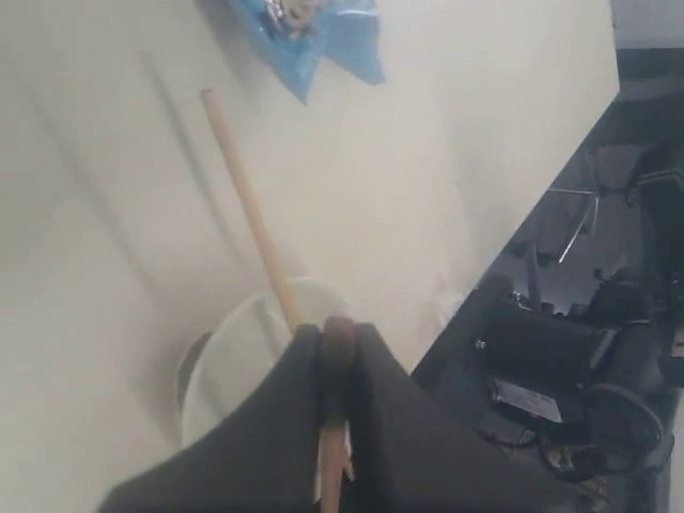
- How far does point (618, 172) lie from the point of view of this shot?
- 231.7 centimeters
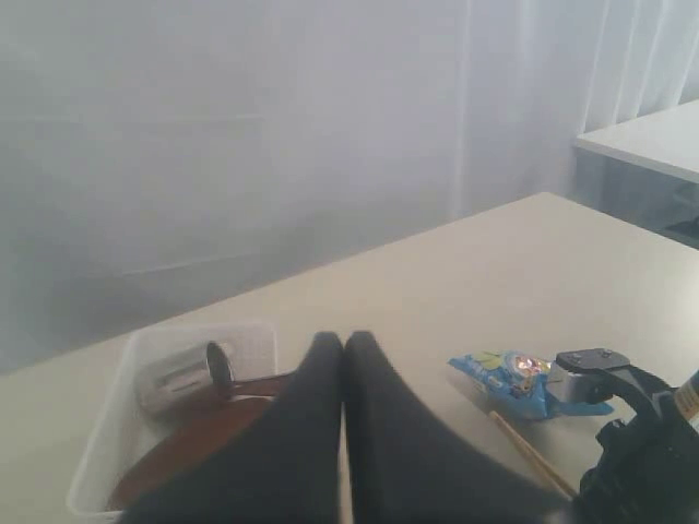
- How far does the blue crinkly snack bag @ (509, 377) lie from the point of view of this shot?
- 55.7 centimeters
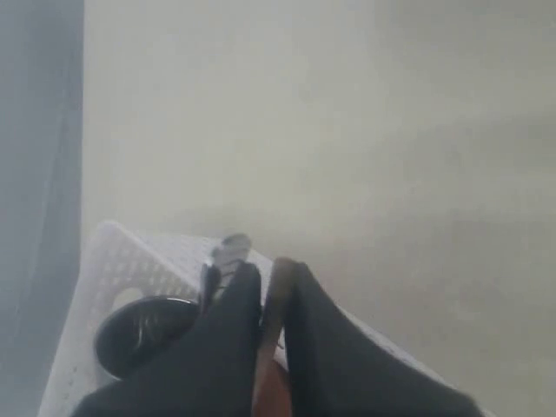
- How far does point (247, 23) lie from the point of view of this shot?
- 29.5 centimeters
